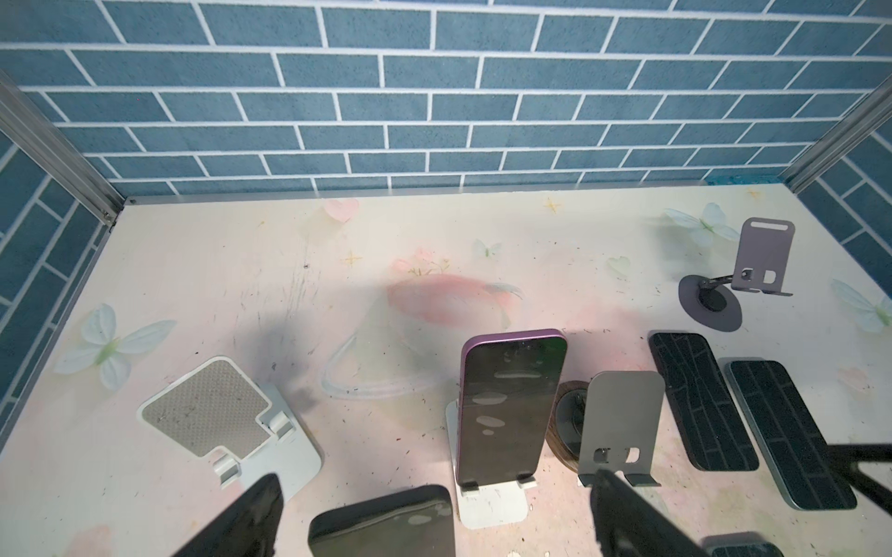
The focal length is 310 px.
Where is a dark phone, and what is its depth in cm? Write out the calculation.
Location: (383, 524)
Edges: (311, 520), (453, 520)
Size in the image = 453 - 311 = 142 px
Physical size ≈ 7.0 cm
Depth = focal length * physical size / size in the image = 310 * 7.0 / 142 = 15.3 cm
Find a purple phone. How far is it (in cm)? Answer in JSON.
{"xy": [509, 409], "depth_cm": 22.5}
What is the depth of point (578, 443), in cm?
32.1
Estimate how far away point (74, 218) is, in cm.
44.5
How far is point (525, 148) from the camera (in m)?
0.49
